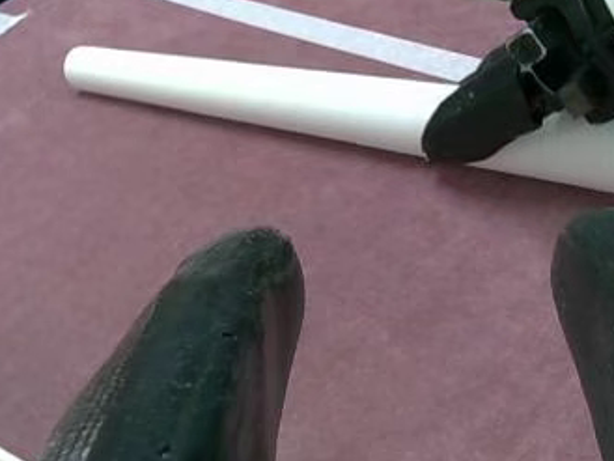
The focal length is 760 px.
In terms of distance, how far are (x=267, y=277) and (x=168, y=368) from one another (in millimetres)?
20

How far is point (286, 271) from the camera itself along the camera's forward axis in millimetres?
89

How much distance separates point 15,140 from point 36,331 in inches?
6.84

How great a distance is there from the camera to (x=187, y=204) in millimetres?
408

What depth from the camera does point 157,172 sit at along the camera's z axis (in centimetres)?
43.4

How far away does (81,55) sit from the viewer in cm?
48.4

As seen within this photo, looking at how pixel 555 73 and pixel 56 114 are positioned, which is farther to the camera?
pixel 56 114

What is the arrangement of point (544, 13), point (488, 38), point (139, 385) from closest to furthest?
point (139, 385)
point (544, 13)
point (488, 38)

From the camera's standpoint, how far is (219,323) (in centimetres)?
7.1

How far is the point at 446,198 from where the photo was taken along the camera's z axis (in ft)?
1.186

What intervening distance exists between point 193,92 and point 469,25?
164 millimetres

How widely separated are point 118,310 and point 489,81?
199 millimetres

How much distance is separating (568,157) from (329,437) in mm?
154

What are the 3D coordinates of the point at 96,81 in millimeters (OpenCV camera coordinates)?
(-130, -92, 476)

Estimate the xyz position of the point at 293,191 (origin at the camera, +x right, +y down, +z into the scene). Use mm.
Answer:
(-6, -20, 395)

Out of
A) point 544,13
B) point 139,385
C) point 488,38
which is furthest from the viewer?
point 488,38

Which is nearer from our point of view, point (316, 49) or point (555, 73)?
point (555, 73)

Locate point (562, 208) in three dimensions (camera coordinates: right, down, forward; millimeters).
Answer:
(115, -10, 335)

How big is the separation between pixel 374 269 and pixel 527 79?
0.358 feet

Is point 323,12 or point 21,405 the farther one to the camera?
point 323,12

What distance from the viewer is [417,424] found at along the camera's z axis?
0.284m

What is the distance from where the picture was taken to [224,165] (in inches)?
16.69

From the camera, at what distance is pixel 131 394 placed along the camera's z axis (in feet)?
0.208
